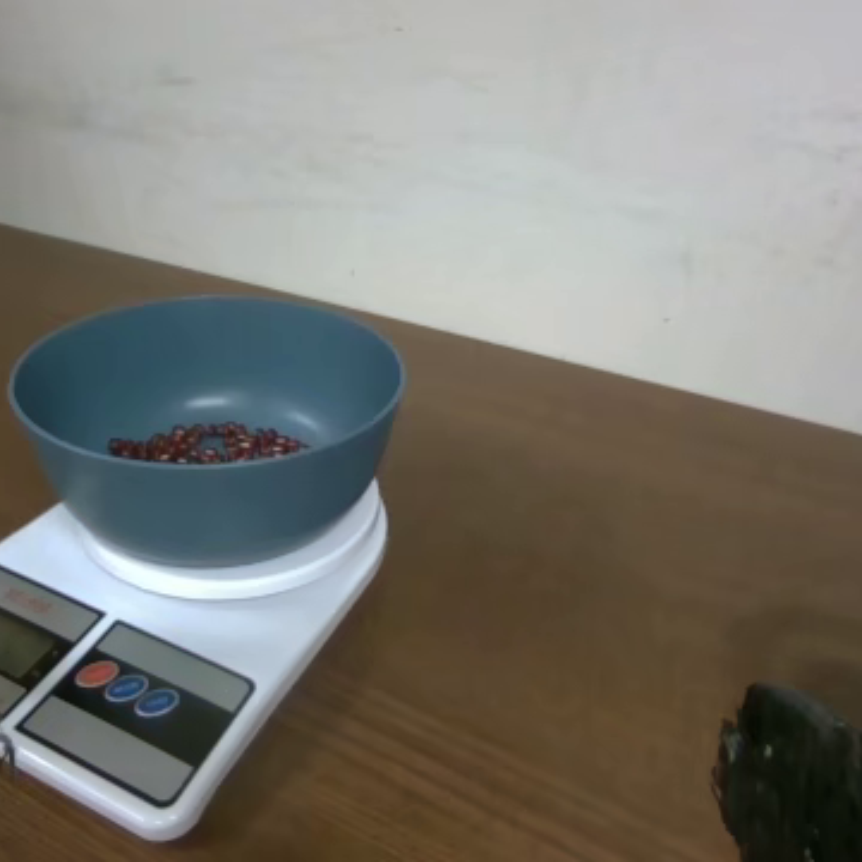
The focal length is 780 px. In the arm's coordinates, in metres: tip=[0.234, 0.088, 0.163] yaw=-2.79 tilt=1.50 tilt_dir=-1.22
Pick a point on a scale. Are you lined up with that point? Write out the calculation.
Scale: pixel (137, 659)
Where the gripper would land if it went straight down: below the image
Offset right in the image ≈ -0.082 m
Offset up in the image ≈ 0.152 m
Image right, in the arm's axes = (cos(yaw), sin(yaw)) = (cos(-2.79), sin(-2.79)) = (-0.939, -0.344)
Image up, in the arm's axes = (-sin(yaw), cos(yaw)) = (0.344, -0.939)
Move = offset right * image right + offset up * image up = -0.082 * (-0.939, -0.344) + 0.152 * (0.344, -0.939) = (0.129, -0.115) m
Target = tip + move = (0.234, 0.088) + (0.129, -0.115) = (0.363, -0.027) m
Distance to move = sqrt(0.129^2 + (-0.115)^2) = 0.173 m
Lined up (within 0.02 m)? 0.173 >= 0.02, so no
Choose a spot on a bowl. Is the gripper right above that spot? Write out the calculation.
Bowl: pixel (207, 360)
Where the gripper would land if it went straight down: below the image
Offset right in the image ≈ -0.083 m
Offset up in the image ≈ 0.313 m
Image right, in the arm's axes = (cos(yaw), sin(yaw)) = (cos(-2.79), sin(-2.79)) = (-0.939, -0.344)
Image up, in the arm's axes = (-sin(yaw), cos(yaw)) = (0.344, -0.939)
Move = offset right * image right + offset up * image up = -0.083 * (-0.939, -0.344) + 0.313 * (0.344, -0.939) = (0.186, -0.265) m
Target = tip + move = (0.234, 0.088) + (0.186, -0.265) = (0.420, -0.177) m
Distance to move = sqrt(0.186^2 + (-0.265)^2) = 0.324 m
Lined up (within 0.02 m)? 0.324 >= 0.02, so no
